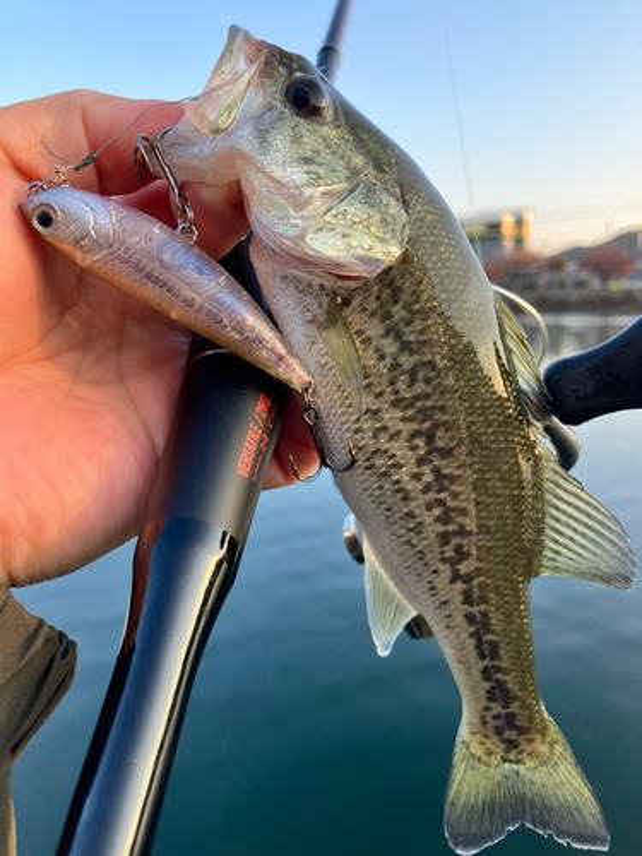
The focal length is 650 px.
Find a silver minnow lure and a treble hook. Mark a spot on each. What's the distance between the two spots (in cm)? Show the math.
Silver minnow lure: at (161, 276), depth ≈ 15.6 cm
Treble hook: at (170, 178), depth ≈ 16.6 cm
Gap in the image plane ≈ 2.7 cm
Depth gap = 16.6 − 15.6 = 1.0 cm
Distance = √(gap in the image plane² + depth gap²) = √(2.7² + 1.0²) = 2.9 cm
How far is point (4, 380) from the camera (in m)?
0.184
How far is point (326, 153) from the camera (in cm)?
18.0
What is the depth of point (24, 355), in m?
0.192
